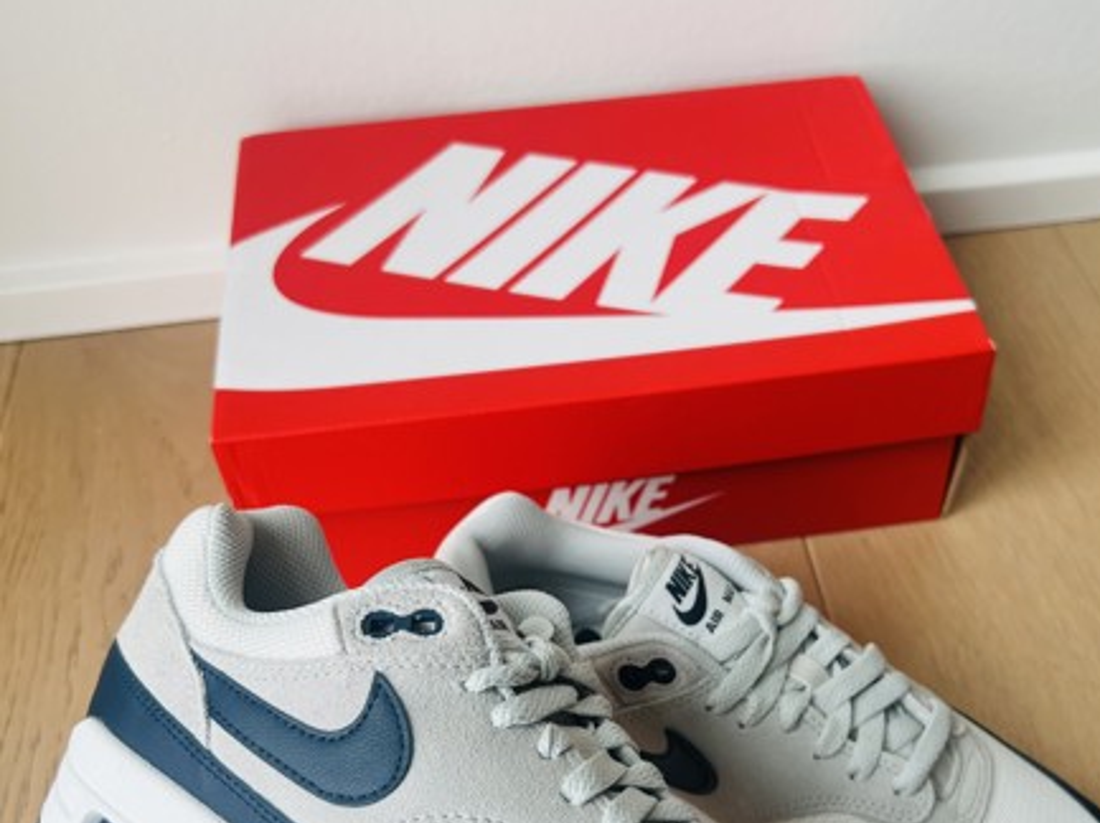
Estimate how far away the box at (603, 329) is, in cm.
64.6
